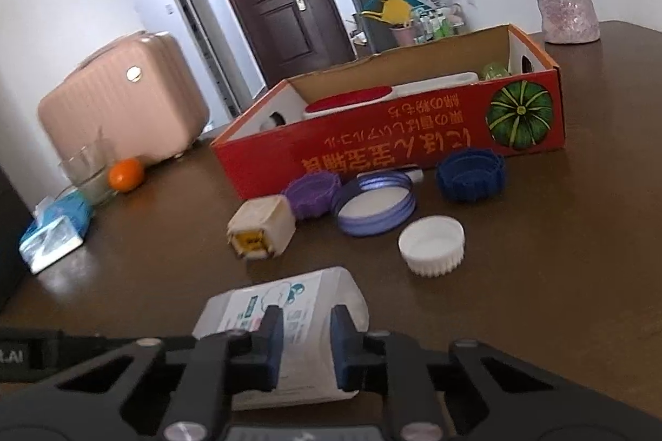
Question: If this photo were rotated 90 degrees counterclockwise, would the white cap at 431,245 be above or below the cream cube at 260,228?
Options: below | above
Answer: above

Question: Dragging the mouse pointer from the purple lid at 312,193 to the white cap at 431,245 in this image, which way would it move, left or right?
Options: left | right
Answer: right

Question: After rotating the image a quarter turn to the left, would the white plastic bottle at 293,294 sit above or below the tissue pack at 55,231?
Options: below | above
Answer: above

